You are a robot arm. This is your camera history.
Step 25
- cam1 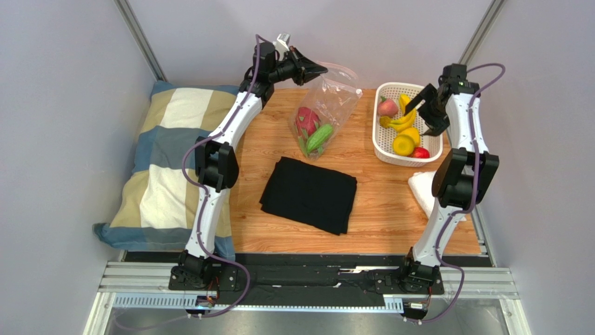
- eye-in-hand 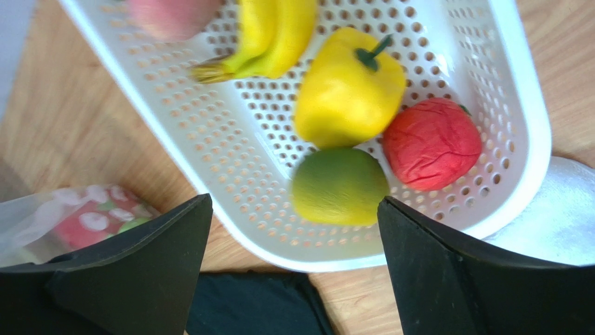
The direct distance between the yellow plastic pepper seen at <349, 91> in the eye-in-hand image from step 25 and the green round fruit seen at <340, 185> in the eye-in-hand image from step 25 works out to 65 mm.
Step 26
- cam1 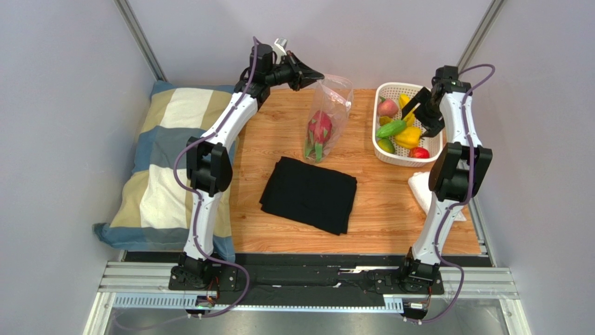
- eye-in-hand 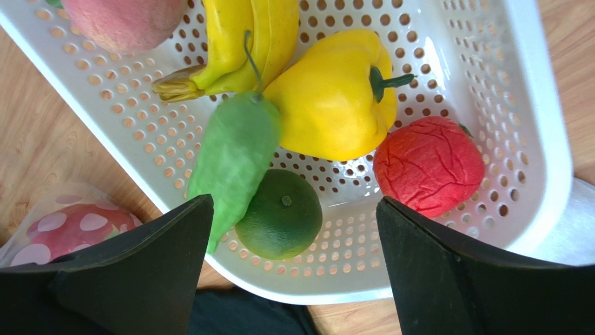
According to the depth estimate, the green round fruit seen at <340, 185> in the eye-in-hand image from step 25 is 213 mm from the camera.
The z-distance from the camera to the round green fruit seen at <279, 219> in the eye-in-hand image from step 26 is 199 mm.
